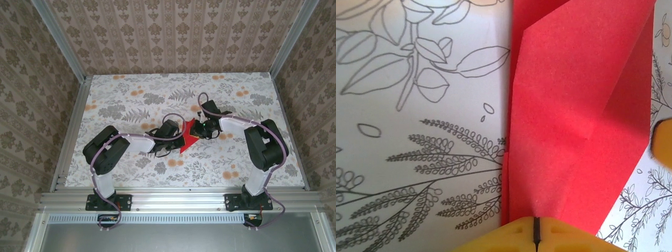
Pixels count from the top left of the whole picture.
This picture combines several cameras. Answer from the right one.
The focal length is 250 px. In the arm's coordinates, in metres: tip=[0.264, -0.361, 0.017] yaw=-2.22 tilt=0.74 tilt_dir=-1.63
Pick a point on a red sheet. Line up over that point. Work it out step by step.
Red sheet: pixel (580, 101)
Spot straight below the gripper: (531, 226)
Offset right in the picture ≈ 0.023 m
Offset up in the picture ≈ 0.049 m
Picture right, in the arm's axes = (cos(yaw), sin(yaw)) = (cos(-2.22), sin(-2.22)) = (-0.605, -0.797)
Picture up, in the arm's axes = (-sin(yaw), cos(yaw)) = (0.797, -0.605)
Move = offset right · picture right + offset up · picture up = 0.023 · (-0.605, -0.797) + 0.049 · (0.797, -0.605) = (0.025, -0.048) m
Target = tip + move = (0.264, -0.361) + (0.025, -0.048) = (0.289, -0.409) m
Distance to move = √(0.025² + (-0.048)²) = 0.054 m
Already lined up (within 0.02 m)? 0.054 ≥ 0.02, so no
